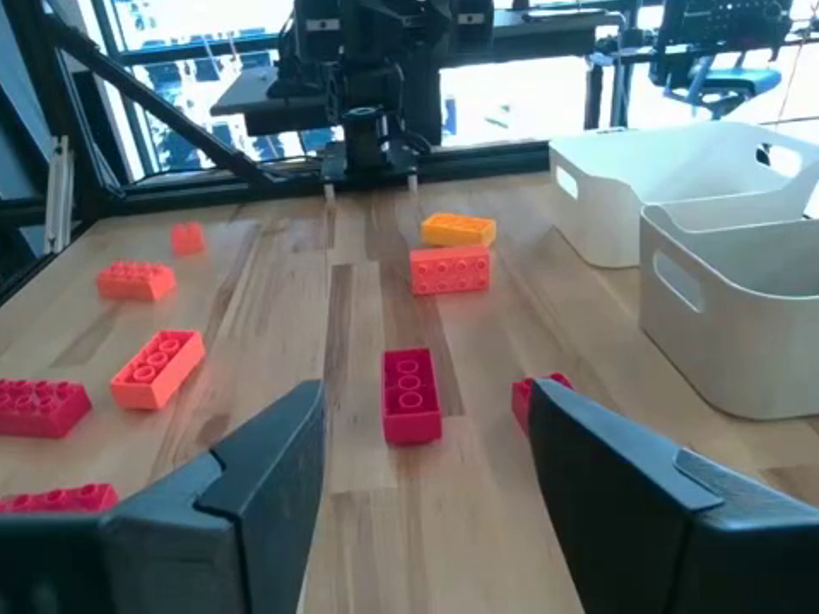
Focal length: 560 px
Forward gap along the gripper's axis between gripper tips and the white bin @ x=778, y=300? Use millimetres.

Measured along the approach axis, the fingertips are short of the white bin @ x=778, y=300 by 145 mm.

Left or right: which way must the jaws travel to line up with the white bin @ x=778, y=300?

Relative to my fingers, the white bin @ x=778, y=300 is on my right.

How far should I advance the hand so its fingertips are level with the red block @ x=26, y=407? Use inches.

The forward offset of the red block @ x=26, y=407 from the gripper's fingertips along the tool axis is 7.9 in.

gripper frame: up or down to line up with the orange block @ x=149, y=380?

In gripper coordinates, the vertical direction toward the orange block @ x=149, y=380 is down.

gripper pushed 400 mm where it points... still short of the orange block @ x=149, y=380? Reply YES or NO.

NO

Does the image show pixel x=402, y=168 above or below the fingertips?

Pixel x=402, y=168 appears above the fingertips in the image.

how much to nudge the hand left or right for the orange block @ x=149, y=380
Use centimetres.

The lateral offset of the orange block @ x=149, y=380 from the gripper fingertips is 15.8 cm to the left.

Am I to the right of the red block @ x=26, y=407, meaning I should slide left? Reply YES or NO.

YES

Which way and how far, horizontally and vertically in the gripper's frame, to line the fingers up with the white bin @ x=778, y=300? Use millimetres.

To center the white bin @ x=778, y=300 on the tool axis, the gripper moves 175 mm to the right and 31 mm down.

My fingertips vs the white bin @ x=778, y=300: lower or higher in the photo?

In the photo, the fingertips appear lower than the white bin @ x=778, y=300.

